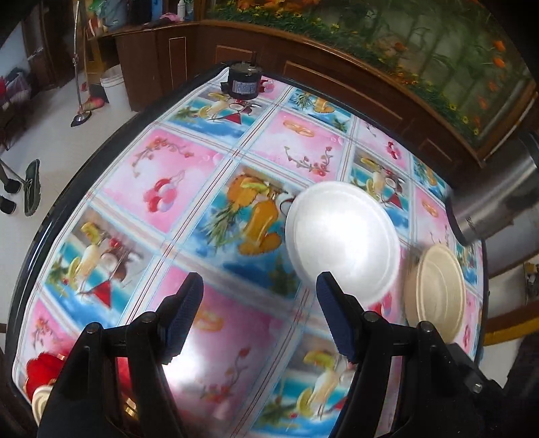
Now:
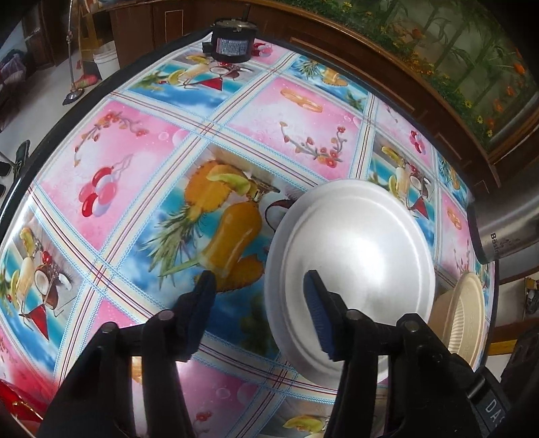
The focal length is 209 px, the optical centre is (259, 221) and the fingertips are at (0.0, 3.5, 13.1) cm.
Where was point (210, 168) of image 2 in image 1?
[241, 179]
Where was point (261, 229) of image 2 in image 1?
[278, 216]
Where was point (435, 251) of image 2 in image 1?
[410, 233]
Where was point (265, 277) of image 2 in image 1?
[283, 245]
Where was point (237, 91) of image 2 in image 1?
[252, 124]
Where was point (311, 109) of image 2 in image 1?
[306, 135]
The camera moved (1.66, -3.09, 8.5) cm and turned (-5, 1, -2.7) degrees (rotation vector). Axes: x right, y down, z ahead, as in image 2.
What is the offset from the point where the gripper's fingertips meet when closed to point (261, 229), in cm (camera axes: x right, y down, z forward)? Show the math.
Same point in image 1: (278, 216)
Lens distortion: small
With the camera's turn undone = (278, 216) rotated by (5, -1, 2.7) degrees = (275, 199)
Shift in y = 199 - 229 = -30 px
Pixels from centre = 199 - 221 = -22 px
Depth = (focal length * move down - pixels from centre * move ahead) / shift = (209 * (-3.09) - (-22) * 8.5) / (-30) = (-645.81 - (-187)) / (-30) = -458.81 / (-30) = 15.3 cm
Right of the camera = (x - centre x) * depth / focal length = (261 - 259) * 15.3 / 209 = 0.1 cm
Down from the camera = (y - centre y) * depth / focal length = (229 - 221) * 15.3 / 209 = 0.6 cm
Offset = (right, down, depth) - fingertips = (0.1, 0.6, 15.3) - (0.0, 3.5, 13.1) = (0.1, -2.9, 2.2) cm
Is that point where the fingertips would close? no
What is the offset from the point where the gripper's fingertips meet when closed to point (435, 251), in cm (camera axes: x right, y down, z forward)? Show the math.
Same point in image 1: (410, 233)
Lens distortion: too large to triangulate
Depth by eye ~ 18.3 cm
Right of the camera ~ 21.3 cm
Down from the camera ~ 3.7 cm
Offset = (right, down, depth) - fingertips = (21.3, 3.7, 18.3) - (0.0, 3.5, 13.1) = (21.3, 0.2, 5.2) cm
Is that point where the fingertips would close? no
